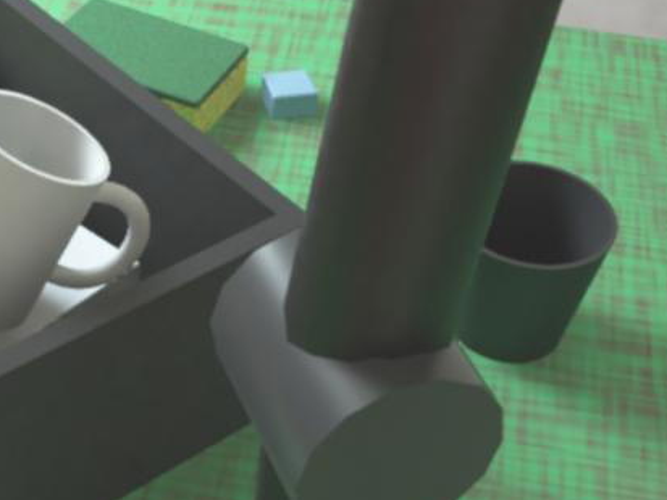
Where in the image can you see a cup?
[535,233]

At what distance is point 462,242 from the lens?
0.494 meters

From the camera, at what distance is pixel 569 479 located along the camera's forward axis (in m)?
0.769

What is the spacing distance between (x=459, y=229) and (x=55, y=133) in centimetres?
28.2

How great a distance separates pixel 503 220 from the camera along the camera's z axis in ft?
2.788

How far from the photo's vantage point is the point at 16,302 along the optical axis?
2.263 ft

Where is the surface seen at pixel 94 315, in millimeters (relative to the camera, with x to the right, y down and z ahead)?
(-101, 28, 649)

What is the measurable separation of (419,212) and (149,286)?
0.215 metres

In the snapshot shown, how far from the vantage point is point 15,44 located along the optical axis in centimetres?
83.8

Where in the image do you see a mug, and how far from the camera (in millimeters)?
(8,213), 658 millimeters

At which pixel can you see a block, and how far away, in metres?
(289, 94), 0.967 metres

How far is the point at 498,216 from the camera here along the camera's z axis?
848mm

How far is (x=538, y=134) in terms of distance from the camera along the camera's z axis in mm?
993

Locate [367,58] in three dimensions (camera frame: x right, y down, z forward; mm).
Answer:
(10, -57, 462)

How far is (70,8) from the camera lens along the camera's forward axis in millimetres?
1051
